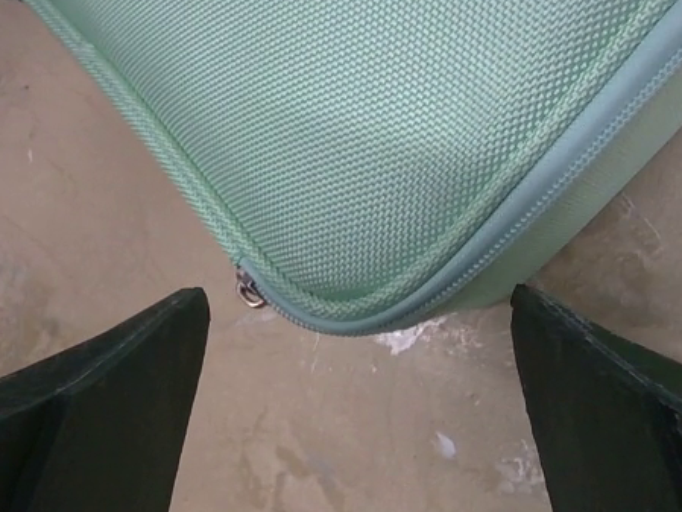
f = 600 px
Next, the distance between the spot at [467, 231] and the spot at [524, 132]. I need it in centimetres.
2.5
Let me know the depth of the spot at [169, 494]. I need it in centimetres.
12.2
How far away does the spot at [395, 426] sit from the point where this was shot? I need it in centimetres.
24.1
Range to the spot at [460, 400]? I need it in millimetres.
227
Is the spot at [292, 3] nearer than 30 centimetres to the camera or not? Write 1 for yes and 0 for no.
1
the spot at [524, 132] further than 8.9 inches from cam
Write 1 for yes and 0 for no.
0
